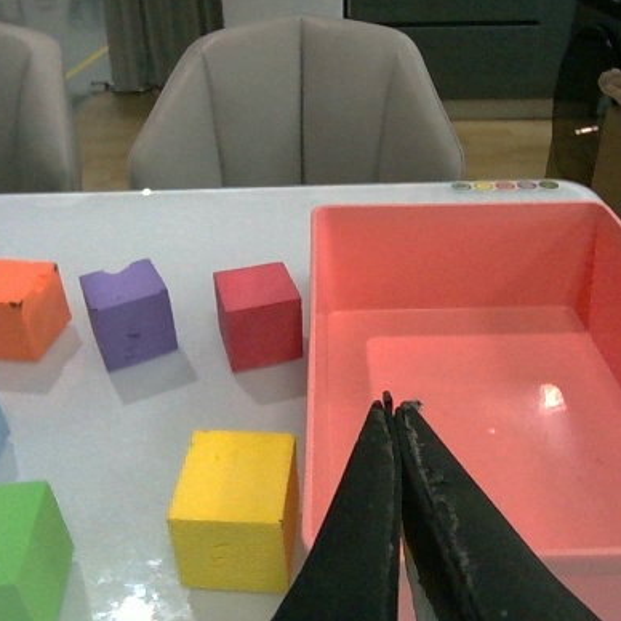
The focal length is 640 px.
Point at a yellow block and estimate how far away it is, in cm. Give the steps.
Pixel: (231, 519)
Endpoints: (230, 590), (236, 432)
Span in pixels = sqrt((236 - 230)**2 + (590 - 432)**2) = 158 px
Actual span ~ 8.5 cm
Depth = focal length * actual span / span in pixels = 640 * 8.5 / 158 = 34.4 cm
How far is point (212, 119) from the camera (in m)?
0.964
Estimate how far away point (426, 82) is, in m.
0.945
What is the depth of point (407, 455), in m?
0.084
